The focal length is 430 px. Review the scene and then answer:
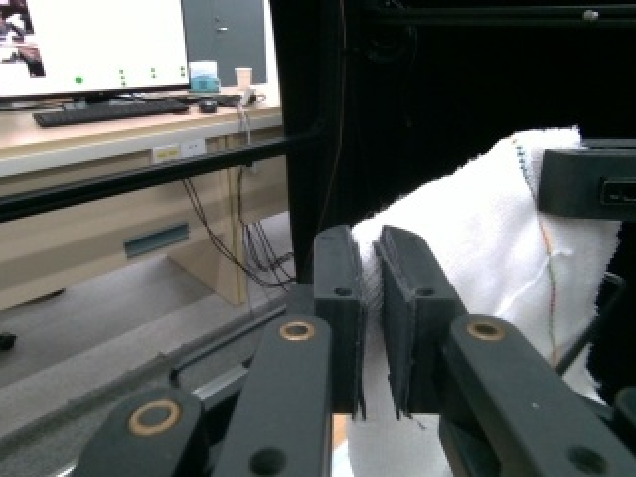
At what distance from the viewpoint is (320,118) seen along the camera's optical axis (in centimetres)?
126.5

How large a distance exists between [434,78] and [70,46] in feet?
3.58

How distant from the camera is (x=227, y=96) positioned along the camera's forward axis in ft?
5.32

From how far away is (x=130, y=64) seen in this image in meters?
1.43

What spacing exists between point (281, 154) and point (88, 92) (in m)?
0.72

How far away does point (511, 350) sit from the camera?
0.07 metres

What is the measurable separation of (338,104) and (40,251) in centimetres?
90.5

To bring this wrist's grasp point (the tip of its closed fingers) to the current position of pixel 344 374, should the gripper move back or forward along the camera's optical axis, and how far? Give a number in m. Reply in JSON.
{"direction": "back", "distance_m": 0.031}

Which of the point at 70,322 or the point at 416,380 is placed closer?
the point at 416,380

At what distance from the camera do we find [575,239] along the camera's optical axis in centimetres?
16.1

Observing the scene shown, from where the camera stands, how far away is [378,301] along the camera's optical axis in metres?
0.10

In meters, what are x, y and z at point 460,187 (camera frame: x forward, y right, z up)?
(0.143, 0.047, 0.017)

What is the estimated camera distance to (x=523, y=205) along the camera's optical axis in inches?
6.15

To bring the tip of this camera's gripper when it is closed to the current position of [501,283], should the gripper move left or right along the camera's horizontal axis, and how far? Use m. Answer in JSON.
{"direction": "right", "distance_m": 0.053}

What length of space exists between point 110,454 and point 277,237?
6.036 ft

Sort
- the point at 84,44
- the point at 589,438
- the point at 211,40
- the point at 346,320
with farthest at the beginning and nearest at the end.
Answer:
the point at 211,40 → the point at 84,44 → the point at 346,320 → the point at 589,438

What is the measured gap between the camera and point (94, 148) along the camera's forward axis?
1.13 meters

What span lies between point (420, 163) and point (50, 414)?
4.247 feet

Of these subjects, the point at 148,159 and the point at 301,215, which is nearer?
the point at 148,159

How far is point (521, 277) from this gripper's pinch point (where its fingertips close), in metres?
0.08

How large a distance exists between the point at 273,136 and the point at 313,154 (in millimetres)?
278

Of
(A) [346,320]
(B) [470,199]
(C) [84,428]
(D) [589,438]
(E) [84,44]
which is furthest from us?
(E) [84,44]

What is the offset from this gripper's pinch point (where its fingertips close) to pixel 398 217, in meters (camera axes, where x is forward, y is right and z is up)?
(0.010, 0.012, 0.014)

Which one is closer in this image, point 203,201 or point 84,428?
point 84,428

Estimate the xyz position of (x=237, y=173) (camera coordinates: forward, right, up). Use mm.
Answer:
(1476, -274, 220)

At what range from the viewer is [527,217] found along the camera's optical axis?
0.16 metres

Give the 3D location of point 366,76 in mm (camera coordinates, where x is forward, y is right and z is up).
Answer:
(1240, 141, 467)
